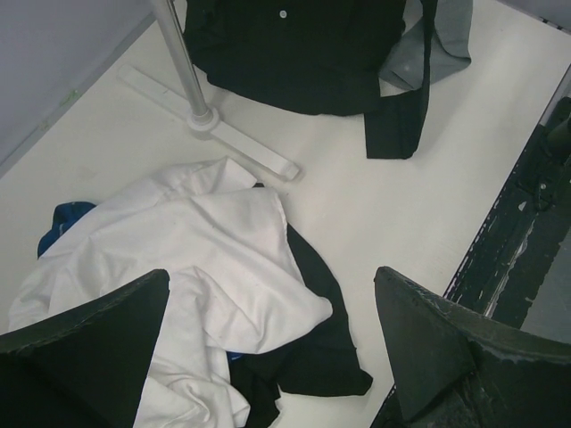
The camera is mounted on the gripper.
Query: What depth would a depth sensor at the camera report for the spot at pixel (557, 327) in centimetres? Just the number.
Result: 49.8
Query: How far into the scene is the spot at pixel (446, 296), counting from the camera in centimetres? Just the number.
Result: 51.7
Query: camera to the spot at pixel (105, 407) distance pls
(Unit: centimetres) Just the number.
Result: 9.5
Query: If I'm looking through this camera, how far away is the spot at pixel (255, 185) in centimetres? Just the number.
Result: 53.9
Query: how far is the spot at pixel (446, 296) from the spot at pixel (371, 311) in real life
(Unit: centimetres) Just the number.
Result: 11.6
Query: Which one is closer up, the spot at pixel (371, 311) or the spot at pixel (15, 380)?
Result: spot at pixel (15, 380)
